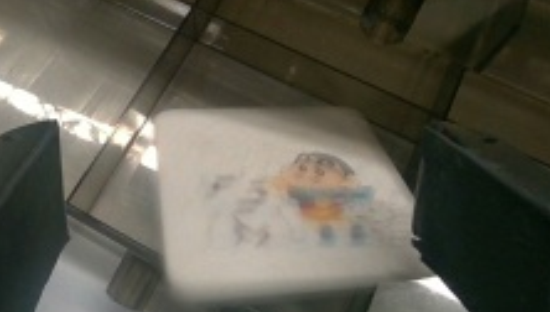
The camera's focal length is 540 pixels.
Prompt: Please tell me the depth of point [528, 310] as seen from the camera. [inches]
Response: 3.0

Prompt: Report the depth value at point [296, 139]. [inches]
Response: 5.6

Prompt: Point [360, 23] — depth in inches?
Response: 4.6

Prompt: how far away is point [533, 234] from point [528, 310]
[inches]
Response: 0.4

Prompt: Find out if point [127, 58] is farther than 10 inches from the camera
Response: no

